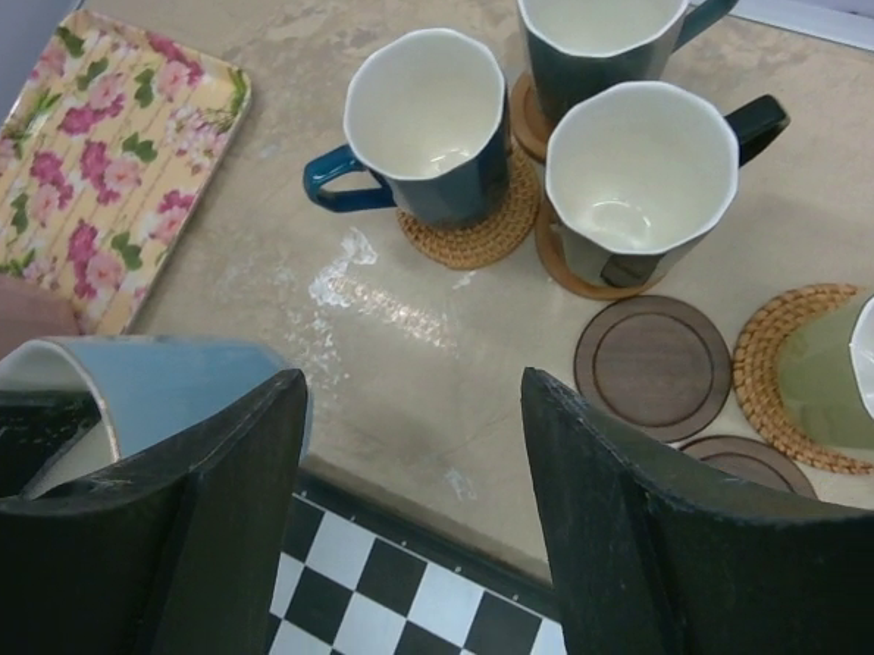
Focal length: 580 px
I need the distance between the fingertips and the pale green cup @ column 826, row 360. It's 0.203 m.
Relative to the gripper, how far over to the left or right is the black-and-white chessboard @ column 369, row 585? Best guess: 0.027 m to the left.
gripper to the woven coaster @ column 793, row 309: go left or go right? Right for the woven coaster @ column 793, row 309.
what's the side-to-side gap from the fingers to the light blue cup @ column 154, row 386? Around 0.087 m to the left.
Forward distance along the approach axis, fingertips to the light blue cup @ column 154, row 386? Roughly 0.023 m.
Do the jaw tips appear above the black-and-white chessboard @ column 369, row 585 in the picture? Yes.
